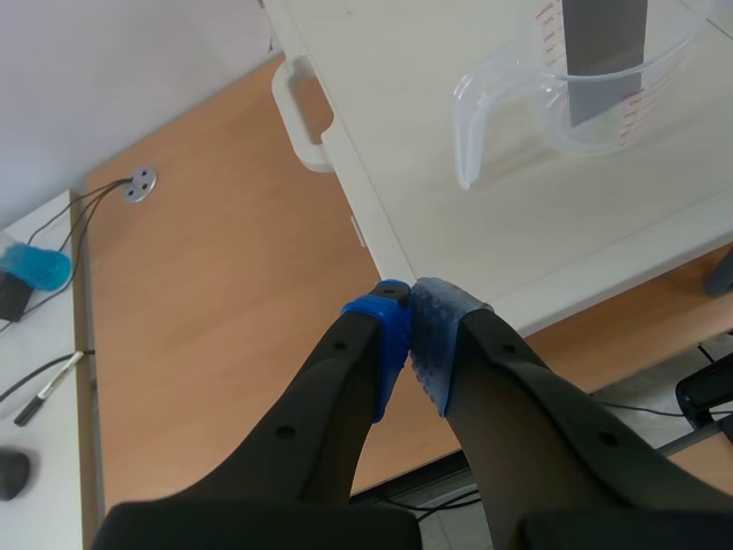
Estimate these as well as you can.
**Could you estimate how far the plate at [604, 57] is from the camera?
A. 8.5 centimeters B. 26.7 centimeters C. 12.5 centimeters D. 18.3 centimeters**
B

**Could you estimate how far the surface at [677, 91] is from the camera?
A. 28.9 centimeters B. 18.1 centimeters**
A

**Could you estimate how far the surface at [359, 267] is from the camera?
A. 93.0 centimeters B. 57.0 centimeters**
B

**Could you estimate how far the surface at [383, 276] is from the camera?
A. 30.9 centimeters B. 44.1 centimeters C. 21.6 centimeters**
A

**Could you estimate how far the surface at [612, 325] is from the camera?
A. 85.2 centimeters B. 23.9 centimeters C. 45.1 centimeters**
C

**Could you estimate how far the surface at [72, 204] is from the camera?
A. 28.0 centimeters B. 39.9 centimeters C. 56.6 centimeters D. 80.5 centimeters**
D

